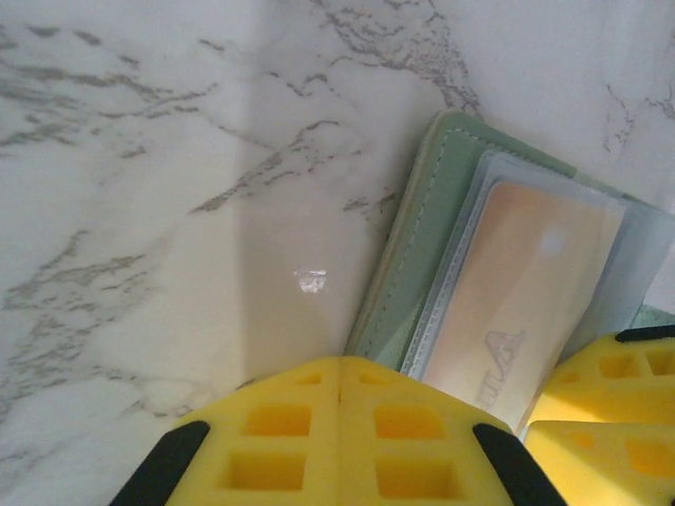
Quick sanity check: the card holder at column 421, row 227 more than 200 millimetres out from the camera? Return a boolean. false
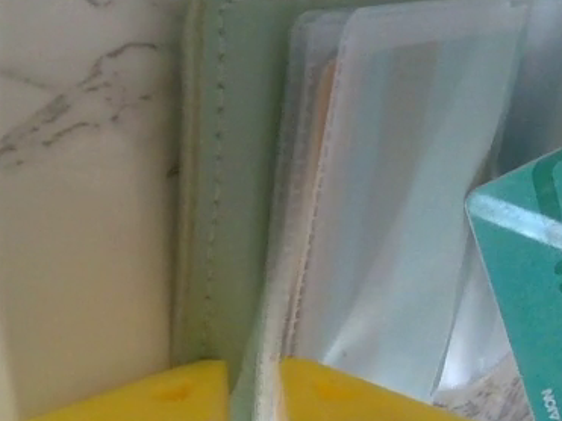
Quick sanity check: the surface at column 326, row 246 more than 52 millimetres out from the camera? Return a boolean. true
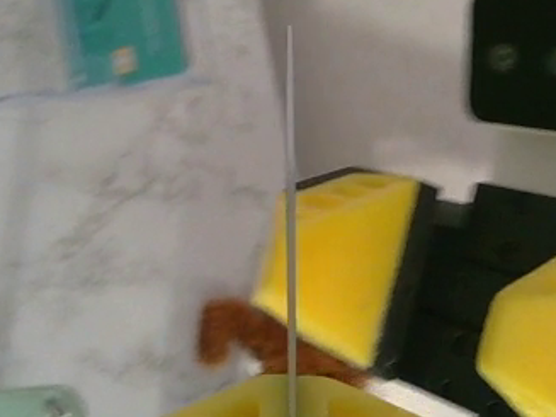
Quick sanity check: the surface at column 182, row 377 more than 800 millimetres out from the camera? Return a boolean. false
